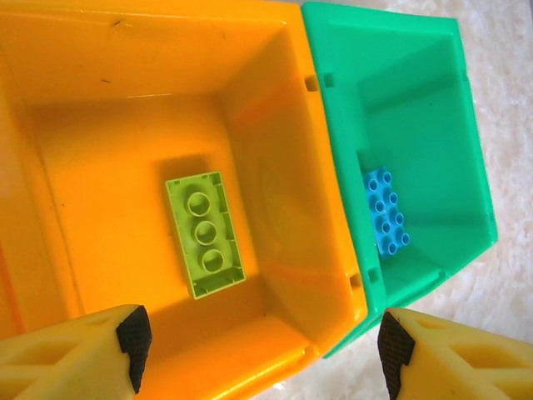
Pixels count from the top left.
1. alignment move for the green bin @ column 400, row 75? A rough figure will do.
Right 9 cm; up 5 cm
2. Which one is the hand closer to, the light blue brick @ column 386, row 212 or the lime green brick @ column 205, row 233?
The lime green brick
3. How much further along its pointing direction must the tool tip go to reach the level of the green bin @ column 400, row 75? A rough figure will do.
16 cm
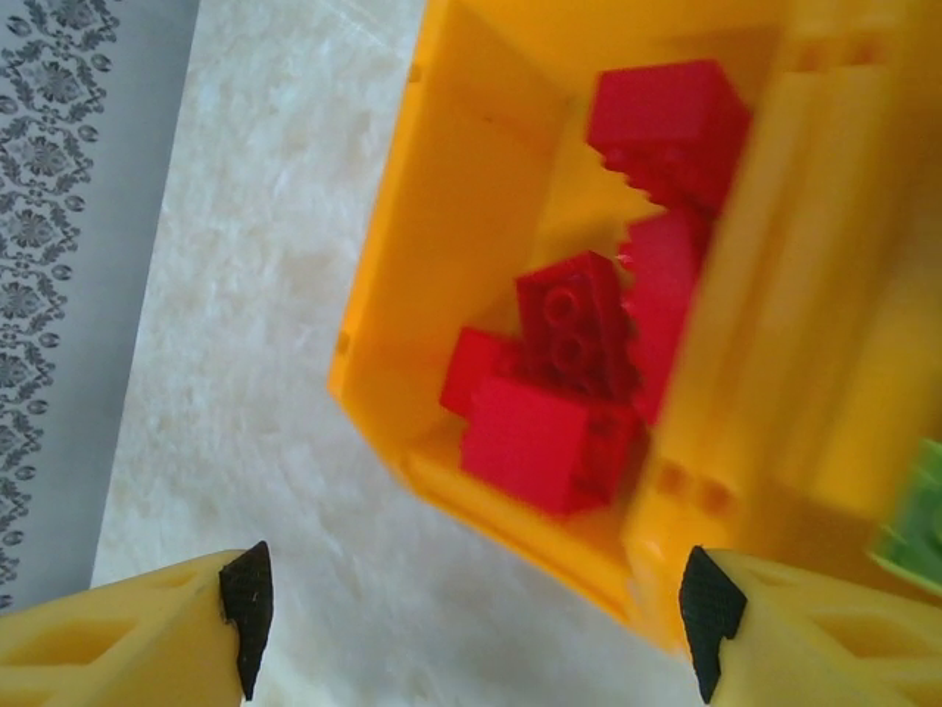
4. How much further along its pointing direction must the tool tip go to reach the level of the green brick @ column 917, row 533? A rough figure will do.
3 cm
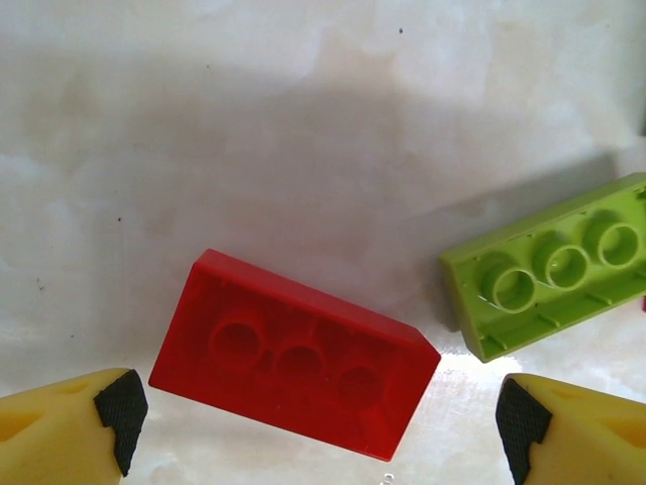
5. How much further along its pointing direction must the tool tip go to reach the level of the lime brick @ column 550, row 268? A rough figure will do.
3 cm
